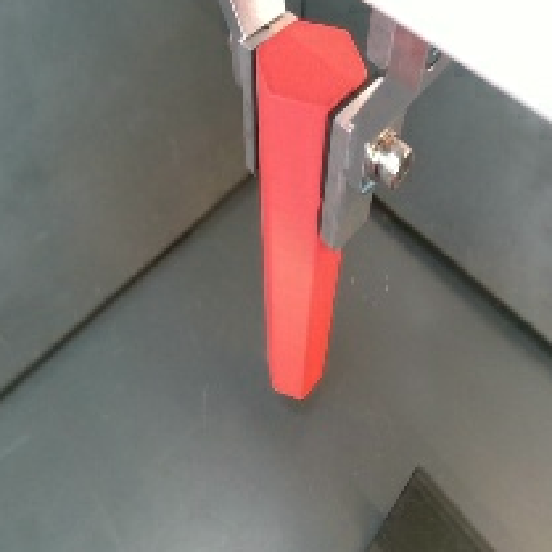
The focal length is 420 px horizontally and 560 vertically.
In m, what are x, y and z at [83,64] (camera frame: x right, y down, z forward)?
(-0.131, -0.108, 0.279)

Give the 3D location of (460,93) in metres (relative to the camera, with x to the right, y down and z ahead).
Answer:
(0.132, -0.097, 0.291)

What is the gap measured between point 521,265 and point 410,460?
122 millimetres

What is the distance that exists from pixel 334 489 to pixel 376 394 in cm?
5.3

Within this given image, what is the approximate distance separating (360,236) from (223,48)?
15.6 centimetres

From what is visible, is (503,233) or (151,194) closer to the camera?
(503,233)

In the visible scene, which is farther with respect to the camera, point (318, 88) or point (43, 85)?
point (43, 85)

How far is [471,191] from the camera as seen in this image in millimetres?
287

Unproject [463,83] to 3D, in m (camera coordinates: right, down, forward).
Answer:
(0.133, -0.103, 0.290)

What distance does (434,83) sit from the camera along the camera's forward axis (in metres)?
0.301

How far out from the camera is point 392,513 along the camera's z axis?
214 millimetres

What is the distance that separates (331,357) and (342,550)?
3.47 inches

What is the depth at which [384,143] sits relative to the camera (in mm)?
112

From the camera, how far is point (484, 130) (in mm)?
283

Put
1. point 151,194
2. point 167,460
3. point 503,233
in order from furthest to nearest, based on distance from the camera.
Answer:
point 151,194, point 503,233, point 167,460

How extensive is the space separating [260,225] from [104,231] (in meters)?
0.115

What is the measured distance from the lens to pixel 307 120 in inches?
4.98

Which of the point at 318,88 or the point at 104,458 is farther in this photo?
the point at 104,458

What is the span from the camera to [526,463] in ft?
0.792

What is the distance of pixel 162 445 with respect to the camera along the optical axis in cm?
25.5

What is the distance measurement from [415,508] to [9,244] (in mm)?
268

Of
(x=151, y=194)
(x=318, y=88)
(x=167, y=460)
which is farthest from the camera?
(x=151, y=194)

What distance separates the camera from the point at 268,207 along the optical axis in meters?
0.159
